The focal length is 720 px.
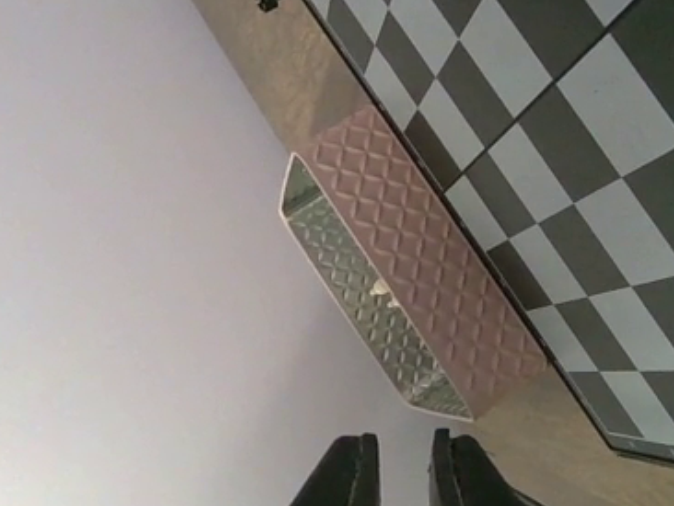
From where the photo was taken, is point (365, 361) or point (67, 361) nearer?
point (67, 361)

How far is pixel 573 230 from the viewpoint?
23.3 centimetres

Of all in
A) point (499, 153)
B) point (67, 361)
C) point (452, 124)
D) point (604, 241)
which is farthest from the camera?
point (67, 361)

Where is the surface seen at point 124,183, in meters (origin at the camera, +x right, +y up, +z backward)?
(-0.198, 0.066, -0.687)

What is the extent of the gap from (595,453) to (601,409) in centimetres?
9.9

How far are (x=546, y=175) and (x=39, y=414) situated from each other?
571 millimetres

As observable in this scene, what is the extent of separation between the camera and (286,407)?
698 millimetres

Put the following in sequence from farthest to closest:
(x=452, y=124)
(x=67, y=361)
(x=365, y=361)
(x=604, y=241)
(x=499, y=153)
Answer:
(x=365, y=361)
(x=67, y=361)
(x=452, y=124)
(x=499, y=153)
(x=604, y=241)

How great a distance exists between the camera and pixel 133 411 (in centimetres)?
67.6

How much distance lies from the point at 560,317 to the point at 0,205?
55.5 cm

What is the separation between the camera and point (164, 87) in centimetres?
69.9

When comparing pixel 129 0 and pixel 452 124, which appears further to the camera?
pixel 129 0

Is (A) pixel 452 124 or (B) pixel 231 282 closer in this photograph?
(A) pixel 452 124

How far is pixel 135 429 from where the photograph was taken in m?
0.675

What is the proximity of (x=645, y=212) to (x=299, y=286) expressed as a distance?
532 millimetres

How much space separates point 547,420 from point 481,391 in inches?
3.61

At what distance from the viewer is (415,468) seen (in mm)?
713

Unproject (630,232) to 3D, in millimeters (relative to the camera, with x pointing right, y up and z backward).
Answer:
(86, 6, -204)

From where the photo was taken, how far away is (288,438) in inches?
27.42

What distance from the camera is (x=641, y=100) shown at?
0.167 metres

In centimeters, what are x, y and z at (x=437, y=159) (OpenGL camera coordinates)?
(4.3, 4.0, -30.5)

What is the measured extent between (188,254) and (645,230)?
0.545 metres

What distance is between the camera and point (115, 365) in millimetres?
676
